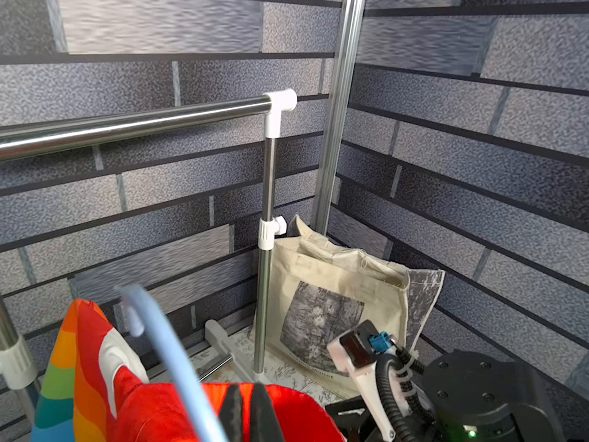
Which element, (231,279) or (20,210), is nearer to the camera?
(20,210)

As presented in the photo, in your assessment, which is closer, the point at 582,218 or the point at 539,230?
the point at 582,218

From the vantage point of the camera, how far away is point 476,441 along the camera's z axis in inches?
8.88

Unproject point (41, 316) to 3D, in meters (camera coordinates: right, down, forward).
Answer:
(-0.461, 0.163, 0.505)

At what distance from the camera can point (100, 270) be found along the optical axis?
0.553 m

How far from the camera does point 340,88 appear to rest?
77.7 cm

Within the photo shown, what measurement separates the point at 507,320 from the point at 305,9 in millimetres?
683

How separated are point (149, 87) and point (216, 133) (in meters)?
0.158

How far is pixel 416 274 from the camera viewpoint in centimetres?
66.9

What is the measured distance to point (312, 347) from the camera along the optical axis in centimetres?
70.5

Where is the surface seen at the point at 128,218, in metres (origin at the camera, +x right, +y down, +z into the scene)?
(-0.316, -0.005, 0.555)

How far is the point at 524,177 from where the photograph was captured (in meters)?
0.582

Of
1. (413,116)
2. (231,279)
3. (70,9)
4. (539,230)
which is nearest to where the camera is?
(70,9)

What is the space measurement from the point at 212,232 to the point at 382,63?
50.2 centimetres

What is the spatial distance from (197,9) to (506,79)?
0.511m

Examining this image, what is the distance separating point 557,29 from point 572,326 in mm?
427

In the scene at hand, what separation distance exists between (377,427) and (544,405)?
13.7 cm

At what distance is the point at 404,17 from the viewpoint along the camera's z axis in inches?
25.59

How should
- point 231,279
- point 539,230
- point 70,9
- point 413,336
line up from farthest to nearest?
point 231,279
point 413,336
point 539,230
point 70,9

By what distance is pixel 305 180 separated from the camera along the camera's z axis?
0.866 meters

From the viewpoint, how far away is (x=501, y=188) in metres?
0.609

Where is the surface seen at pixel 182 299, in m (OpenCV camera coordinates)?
(-0.274, 0.177, 0.727)

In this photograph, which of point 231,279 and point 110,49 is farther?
point 231,279
